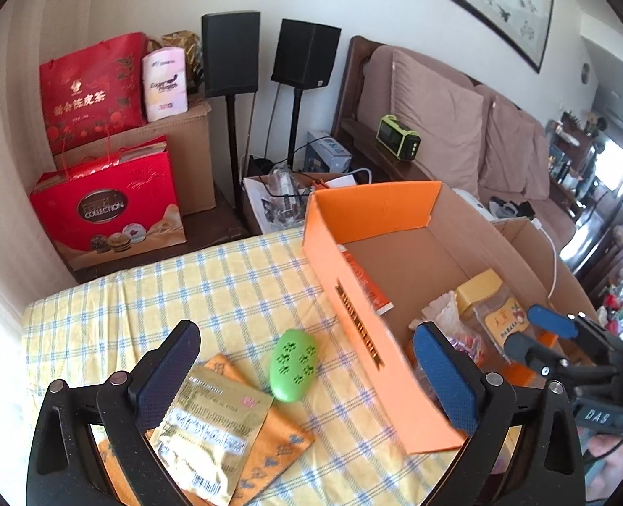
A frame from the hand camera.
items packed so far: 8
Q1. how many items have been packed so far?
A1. 8 items

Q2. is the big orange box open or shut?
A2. open

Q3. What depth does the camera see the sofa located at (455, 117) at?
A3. The sofa located at (455, 117) sits about 79.1 cm away.

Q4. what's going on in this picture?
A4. black gripper arms reach over a table with a checked cloth, some packets, a green oval object and a box, with a sofa and speakers behind.

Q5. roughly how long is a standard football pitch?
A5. a standard football pitch is usually about 105 metres long.

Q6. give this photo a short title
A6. robot grippers over a checked tablecloth

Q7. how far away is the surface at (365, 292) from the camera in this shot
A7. Roughly 20.7 cm.

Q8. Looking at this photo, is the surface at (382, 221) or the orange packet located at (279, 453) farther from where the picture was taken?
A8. That would be the surface at (382, 221).

